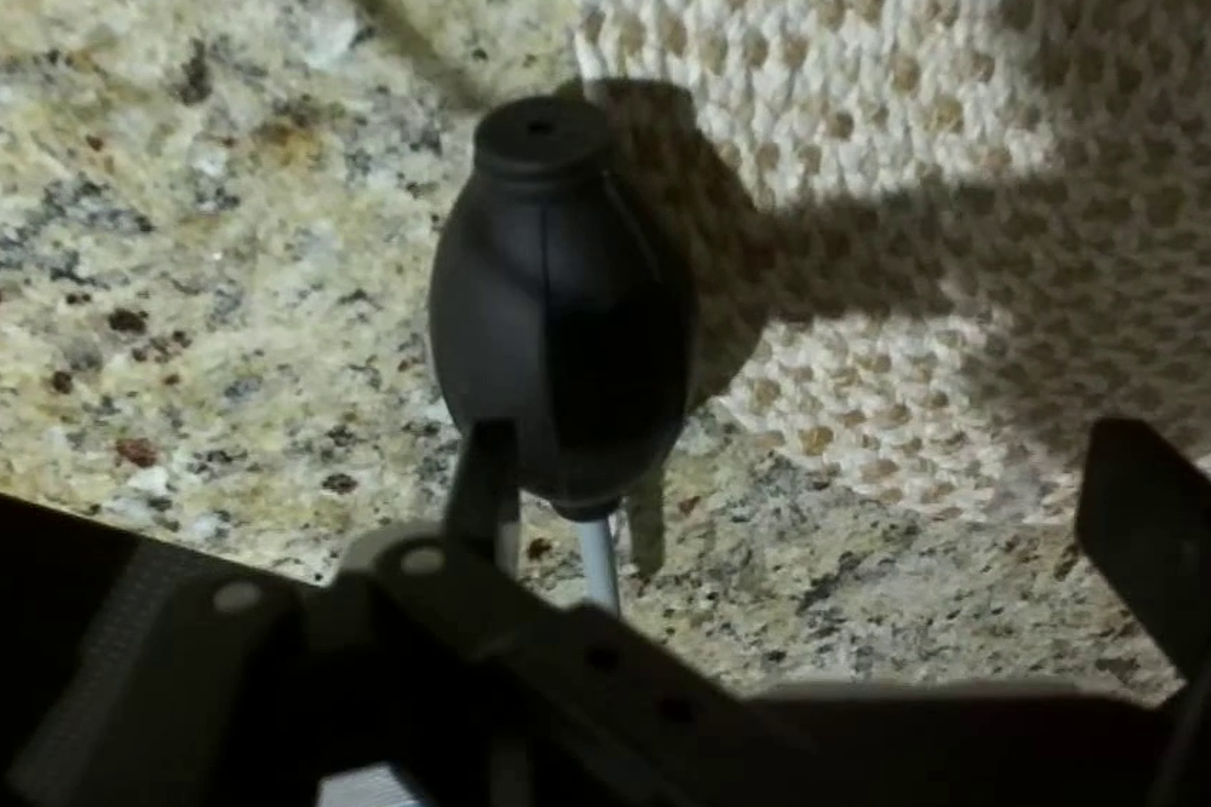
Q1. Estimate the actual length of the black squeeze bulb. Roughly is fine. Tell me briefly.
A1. Around 77 mm long.

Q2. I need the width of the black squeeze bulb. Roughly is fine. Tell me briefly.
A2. 50 mm or so.

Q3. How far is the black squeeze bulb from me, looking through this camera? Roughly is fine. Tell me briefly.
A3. 179 mm from the camera.

